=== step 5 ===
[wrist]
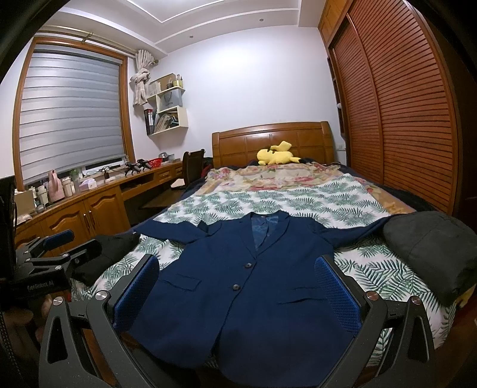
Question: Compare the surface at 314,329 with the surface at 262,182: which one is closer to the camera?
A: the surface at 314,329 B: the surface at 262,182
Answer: A

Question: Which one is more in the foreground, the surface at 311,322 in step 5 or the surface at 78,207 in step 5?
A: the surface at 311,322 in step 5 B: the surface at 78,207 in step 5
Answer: A

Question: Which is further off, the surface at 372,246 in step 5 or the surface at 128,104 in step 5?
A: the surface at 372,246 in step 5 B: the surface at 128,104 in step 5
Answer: B

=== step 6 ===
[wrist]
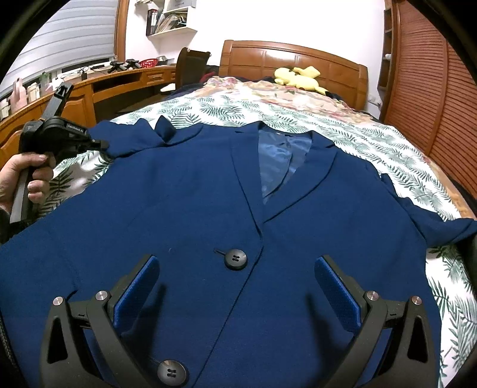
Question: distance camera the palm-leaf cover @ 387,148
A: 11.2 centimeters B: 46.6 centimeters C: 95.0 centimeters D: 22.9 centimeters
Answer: B

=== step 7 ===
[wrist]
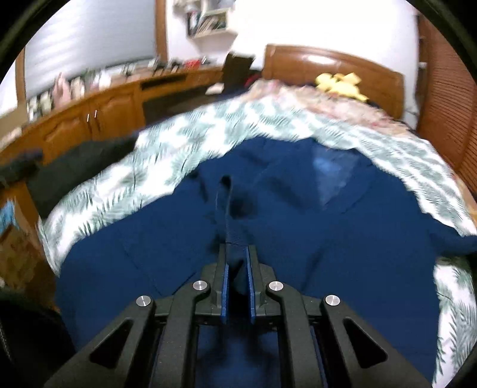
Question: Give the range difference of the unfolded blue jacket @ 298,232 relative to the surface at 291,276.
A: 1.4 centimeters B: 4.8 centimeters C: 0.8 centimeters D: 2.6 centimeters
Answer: B

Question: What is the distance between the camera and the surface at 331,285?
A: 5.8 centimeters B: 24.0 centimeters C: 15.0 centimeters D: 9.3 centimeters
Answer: C

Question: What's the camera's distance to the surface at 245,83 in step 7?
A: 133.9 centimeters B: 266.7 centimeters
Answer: A

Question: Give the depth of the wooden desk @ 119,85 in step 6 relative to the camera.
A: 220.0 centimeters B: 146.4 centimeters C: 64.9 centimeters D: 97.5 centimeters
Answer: D

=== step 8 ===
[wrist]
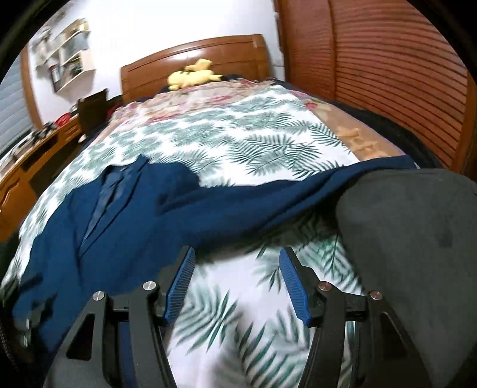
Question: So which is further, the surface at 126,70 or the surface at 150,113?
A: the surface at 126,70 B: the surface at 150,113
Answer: A

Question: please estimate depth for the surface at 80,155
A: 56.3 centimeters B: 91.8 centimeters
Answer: A

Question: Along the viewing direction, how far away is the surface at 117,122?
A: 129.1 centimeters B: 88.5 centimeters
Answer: B

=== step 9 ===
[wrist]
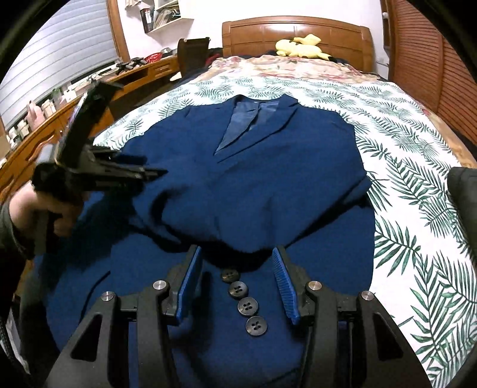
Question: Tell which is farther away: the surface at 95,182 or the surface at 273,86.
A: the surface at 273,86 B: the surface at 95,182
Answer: A

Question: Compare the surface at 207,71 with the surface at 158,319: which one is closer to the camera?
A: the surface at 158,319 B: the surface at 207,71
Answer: A

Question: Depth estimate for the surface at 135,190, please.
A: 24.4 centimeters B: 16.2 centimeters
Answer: B

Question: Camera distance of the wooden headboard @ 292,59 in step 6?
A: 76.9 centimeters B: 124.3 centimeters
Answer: B

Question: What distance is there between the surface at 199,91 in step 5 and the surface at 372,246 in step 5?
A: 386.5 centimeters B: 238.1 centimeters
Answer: B

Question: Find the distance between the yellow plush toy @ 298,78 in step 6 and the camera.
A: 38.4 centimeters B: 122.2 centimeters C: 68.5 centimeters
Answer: B

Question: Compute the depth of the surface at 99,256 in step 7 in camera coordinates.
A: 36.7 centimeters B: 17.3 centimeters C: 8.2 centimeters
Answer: B

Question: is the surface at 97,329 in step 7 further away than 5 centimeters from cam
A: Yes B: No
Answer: A

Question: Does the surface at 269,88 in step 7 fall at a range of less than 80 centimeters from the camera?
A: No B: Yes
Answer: A

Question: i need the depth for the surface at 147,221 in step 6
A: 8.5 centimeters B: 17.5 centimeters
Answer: B

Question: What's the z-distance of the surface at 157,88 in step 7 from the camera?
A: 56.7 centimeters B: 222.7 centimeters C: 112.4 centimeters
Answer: C

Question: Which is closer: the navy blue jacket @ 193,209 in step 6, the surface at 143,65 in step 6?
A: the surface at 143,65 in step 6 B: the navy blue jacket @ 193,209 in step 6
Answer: B

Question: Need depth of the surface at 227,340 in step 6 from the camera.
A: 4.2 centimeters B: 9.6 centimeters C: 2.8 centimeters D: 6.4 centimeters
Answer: B

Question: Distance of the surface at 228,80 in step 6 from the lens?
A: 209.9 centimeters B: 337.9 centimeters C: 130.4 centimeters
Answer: C

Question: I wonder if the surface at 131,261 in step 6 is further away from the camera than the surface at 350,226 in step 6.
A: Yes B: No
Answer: B

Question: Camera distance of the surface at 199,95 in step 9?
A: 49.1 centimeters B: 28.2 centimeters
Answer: A

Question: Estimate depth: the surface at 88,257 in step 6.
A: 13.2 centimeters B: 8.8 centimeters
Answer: A

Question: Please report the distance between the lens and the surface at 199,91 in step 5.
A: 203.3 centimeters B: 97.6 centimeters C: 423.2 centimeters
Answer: A

